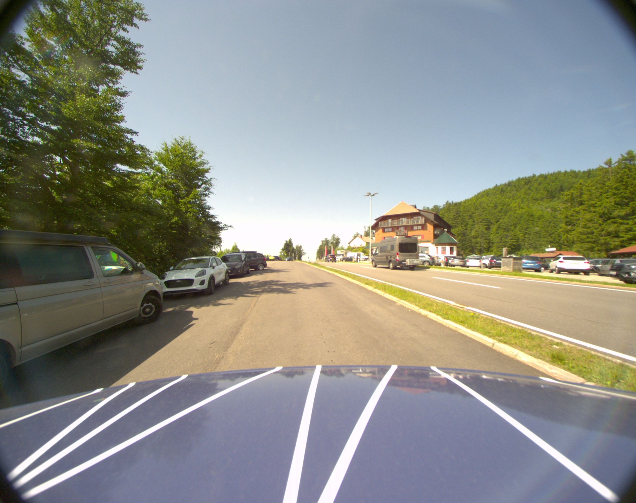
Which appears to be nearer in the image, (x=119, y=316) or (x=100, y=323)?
(x=100, y=323)

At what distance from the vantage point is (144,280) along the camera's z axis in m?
5.28

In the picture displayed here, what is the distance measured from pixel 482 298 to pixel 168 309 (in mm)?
10290

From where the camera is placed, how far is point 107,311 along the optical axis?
4106mm

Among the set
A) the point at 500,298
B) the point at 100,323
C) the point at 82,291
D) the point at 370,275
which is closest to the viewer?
the point at 82,291

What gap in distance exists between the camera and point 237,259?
17.3 metres

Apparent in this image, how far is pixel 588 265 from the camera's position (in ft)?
59.2

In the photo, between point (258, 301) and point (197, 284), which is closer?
point (258, 301)

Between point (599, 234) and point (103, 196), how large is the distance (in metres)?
65.4

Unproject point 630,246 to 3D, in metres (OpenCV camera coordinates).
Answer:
(50.74, -1.28, 36.44)

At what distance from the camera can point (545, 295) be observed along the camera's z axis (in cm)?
757

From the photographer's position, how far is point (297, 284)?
36.8ft

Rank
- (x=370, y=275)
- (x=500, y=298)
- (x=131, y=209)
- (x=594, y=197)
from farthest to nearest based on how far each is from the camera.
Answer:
(x=594, y=197) > (x=370, y=275) > (x=131, y=209) > (x=500, y=298)

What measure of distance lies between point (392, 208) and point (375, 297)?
69927 mm

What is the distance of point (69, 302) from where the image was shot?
3.45 m

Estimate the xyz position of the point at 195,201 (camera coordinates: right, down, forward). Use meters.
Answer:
(-8.33, -3.52, 15.00)

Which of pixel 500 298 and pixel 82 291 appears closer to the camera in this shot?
pixel 82 291

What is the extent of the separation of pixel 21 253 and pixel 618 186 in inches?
2723

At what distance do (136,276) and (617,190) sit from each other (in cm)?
6869

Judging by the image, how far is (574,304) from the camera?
6218 mm

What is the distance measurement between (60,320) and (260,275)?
1313cm

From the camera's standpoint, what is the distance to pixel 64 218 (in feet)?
19.3

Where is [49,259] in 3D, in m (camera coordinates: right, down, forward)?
(-4.10, 0.08, 3.39)
